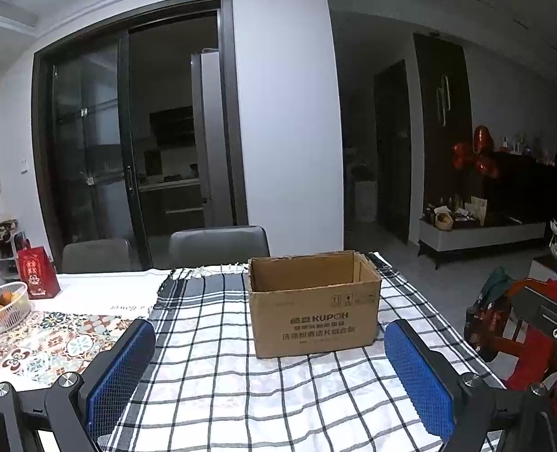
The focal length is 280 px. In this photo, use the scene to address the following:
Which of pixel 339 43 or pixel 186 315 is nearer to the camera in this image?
pixel 186 315

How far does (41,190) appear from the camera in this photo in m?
1.49

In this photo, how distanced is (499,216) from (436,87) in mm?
1528

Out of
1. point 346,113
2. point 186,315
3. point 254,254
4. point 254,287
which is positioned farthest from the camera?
point 346,113

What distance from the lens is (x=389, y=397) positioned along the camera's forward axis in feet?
1.19

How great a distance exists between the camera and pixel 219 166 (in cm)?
171.3

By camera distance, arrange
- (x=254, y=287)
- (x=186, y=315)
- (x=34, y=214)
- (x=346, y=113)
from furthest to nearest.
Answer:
(x=346, y=113) > (x=34, y=214) > (x=186, y=315) > (x=254, y=287)

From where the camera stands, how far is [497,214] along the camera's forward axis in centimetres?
238.4

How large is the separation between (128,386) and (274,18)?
72.21 inches

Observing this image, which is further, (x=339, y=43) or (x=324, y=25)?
(x=339, y=43)

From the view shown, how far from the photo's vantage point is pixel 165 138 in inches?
139.38

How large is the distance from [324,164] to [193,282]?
1106 millimetres

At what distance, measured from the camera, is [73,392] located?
56 mm

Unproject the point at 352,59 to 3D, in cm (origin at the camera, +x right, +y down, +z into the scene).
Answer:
(102.8, -230.1, 324.0)

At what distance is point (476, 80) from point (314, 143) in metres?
2.35

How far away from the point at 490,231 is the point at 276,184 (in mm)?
2247

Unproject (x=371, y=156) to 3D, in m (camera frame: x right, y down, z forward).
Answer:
(1.297, -0.987, 3.669)

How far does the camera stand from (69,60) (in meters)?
1.35

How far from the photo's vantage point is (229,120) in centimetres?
151.1

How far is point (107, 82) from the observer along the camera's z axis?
4.755 ft

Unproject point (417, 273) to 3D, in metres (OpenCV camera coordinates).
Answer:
(1.249, 0.408, 2.251)

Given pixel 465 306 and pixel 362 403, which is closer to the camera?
pixel 362 403

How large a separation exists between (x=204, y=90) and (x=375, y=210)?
2888 millimetres
